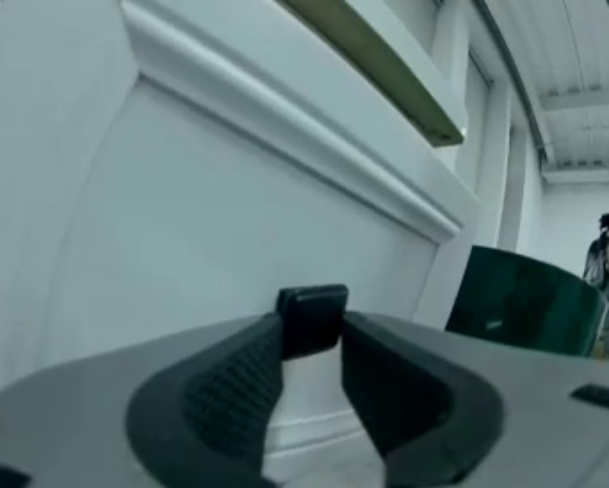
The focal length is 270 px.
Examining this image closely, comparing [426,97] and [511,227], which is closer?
[426,97]

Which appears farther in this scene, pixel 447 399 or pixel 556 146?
pixel 556 146

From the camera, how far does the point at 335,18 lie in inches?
6.79

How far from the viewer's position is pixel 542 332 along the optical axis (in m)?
0.510

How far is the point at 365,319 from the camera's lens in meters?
0.104

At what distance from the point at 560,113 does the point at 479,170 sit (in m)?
1.459

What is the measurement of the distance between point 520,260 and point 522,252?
2605 mm

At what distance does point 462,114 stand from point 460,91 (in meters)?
1.429

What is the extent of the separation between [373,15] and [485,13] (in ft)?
8.106

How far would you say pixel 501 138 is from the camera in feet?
5.839

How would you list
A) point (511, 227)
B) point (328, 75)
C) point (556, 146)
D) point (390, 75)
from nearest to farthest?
point (328, 75)
point (390, 75)
point (511, 227)
point (556, 146)

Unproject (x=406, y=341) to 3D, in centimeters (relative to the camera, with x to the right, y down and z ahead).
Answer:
(3.1, 3.1, 8.1)

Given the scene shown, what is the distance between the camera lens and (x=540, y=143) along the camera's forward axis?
2546 millimetres

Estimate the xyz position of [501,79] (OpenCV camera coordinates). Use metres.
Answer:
(1.833, -1.432, 1.810)

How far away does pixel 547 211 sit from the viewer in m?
2.944

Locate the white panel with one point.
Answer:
(157, 173)

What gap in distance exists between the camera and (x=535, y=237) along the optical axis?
2.841 metres

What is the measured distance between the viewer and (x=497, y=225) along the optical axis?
5.745ft
